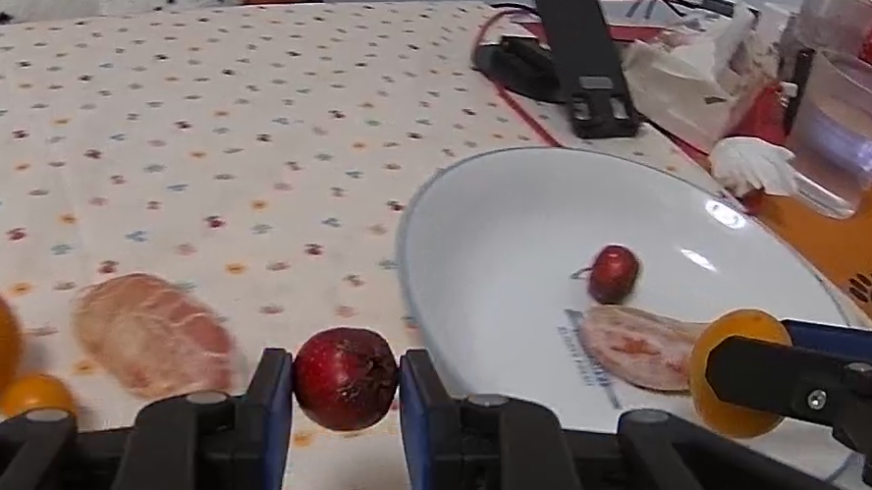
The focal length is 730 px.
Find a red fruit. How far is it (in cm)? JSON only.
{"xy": [344, 372], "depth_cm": 14.5}
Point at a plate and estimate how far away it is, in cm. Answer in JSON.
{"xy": [496, 235], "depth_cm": 31.9}
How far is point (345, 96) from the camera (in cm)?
44.0
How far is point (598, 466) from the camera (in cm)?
9.6
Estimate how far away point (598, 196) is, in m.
0.344
